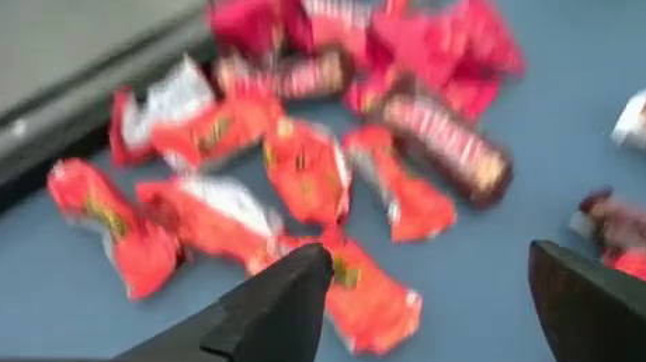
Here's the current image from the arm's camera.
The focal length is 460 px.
Before I go further, how long is the orange-wrapped candy at 200,143 in inches? A rough figure will do. Number only. -> 3
Between the orange-wrapped candy at 200,143 and the orange foil-wrapped sweet at 143,249, which is at greater depth? -> orange-wrapped candy
